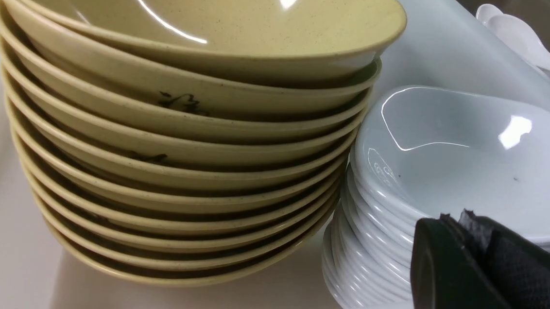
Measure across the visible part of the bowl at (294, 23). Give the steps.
Real size ≈ 17.8 cm
Edges: (59, 23), (405, 23)
Size in the image = 405 − 59 = 346 px
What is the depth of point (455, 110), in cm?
30.9
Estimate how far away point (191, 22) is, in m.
0.341
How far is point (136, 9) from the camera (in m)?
0.321
